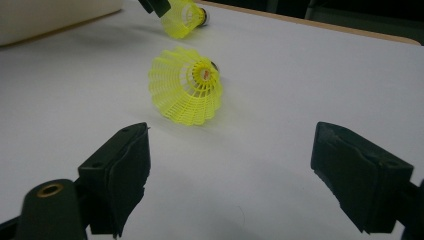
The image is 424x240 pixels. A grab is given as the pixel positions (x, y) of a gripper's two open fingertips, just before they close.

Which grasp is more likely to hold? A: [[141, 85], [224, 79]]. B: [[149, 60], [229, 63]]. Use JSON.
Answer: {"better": "A", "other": "misses"}

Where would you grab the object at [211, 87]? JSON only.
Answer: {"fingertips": [[136, 88], [231, 83]]}

